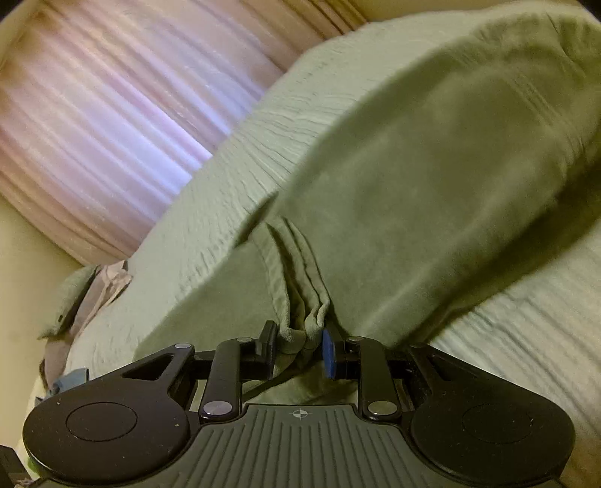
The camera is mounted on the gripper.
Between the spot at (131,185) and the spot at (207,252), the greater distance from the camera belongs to the spot at (131,185).
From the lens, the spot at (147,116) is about 1145 millimeters away.
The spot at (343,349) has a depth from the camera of 99 millimeters.
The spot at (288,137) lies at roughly 514 millimeters from the camera.
